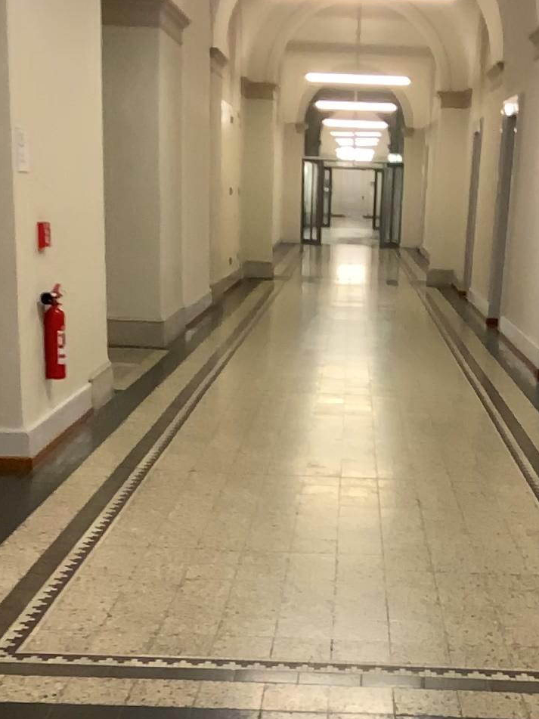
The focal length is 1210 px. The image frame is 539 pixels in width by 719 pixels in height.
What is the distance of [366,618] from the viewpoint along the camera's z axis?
432cm

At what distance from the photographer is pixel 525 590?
4.61 m

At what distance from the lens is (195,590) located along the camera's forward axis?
460 centimetres

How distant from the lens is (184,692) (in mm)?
3657

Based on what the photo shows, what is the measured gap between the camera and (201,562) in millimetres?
4934
